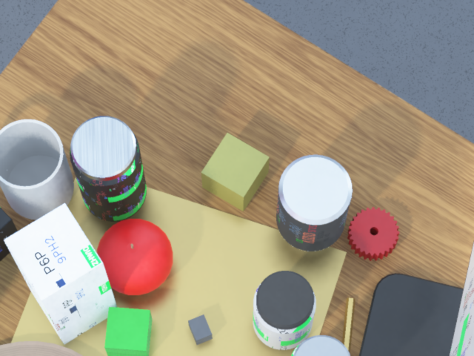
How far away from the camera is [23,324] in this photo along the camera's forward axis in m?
1.633

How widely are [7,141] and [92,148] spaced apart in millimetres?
125

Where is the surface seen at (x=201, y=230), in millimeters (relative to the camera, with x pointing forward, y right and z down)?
(1665, -38, 56)

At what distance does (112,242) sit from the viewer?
1590 millimetres

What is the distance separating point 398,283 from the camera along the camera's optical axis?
1.638 metres

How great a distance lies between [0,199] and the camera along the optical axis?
167.8 cm

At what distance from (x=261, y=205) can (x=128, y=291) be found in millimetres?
180

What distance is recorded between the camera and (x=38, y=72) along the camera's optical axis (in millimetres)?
1722

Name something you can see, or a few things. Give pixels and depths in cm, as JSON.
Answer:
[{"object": "jar", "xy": [108, 168], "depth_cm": 152.5}, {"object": "can", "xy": [313, 202], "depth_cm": 155.9}]

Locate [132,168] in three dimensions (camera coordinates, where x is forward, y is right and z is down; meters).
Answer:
(1.544, -0.104, -0.009)

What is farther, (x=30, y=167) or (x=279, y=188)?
(x=30, y=167)

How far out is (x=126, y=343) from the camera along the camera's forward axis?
158.4 centimetres

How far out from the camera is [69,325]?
1574 millimetres

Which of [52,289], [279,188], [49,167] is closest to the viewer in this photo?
[52,289]

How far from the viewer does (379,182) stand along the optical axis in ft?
5.522

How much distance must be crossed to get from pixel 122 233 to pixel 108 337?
107mm

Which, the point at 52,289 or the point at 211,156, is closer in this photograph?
the point at 52,289

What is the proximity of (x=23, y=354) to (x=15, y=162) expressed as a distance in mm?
210
